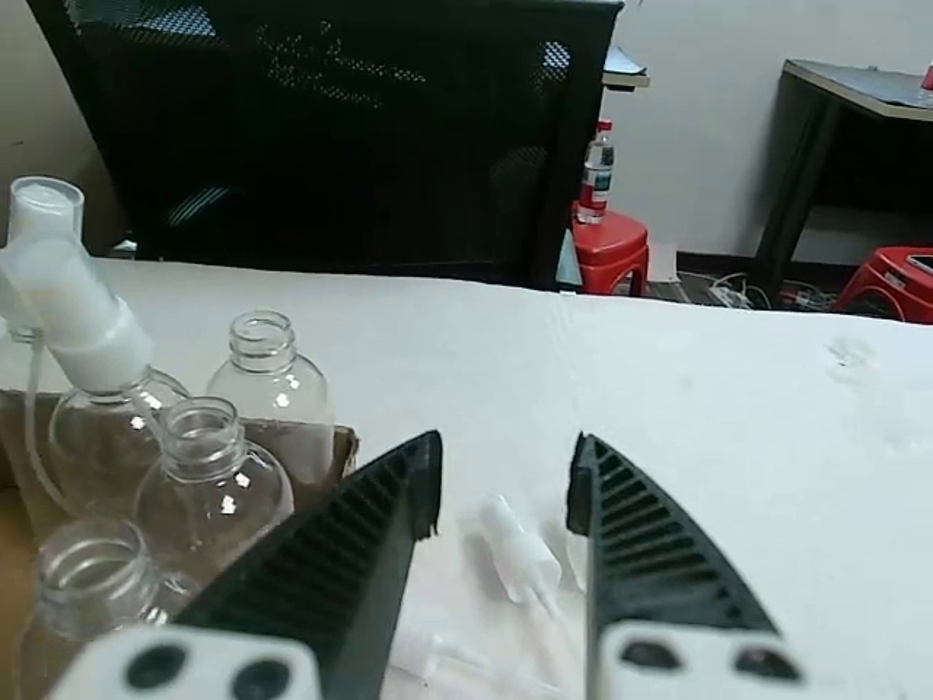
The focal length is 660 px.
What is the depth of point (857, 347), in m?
0.432
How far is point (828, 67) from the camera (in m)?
1.470
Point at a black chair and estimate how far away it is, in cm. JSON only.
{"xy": [366, 131], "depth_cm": 53.9}
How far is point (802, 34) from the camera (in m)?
1.464
